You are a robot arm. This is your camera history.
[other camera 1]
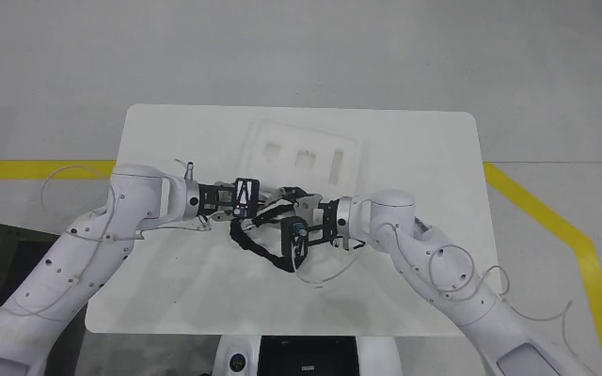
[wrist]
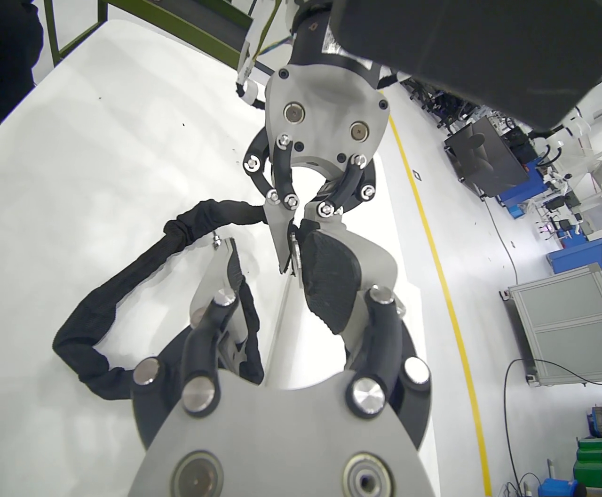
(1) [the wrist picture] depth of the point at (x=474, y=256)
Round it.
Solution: 232 cm.
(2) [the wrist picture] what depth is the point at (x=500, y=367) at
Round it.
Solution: 180 cm.
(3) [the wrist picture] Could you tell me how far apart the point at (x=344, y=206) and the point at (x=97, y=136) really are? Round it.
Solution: 28 cm.
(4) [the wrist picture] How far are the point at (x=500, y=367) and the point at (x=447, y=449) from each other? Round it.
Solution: 115 cm.
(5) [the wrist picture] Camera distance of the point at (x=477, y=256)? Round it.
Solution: 236 cm.
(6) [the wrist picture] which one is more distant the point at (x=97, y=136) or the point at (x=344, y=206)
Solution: The point at (x=97, y=136).
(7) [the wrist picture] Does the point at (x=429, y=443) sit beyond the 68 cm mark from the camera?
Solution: No.
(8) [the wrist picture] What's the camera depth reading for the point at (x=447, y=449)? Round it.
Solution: 114 cm.
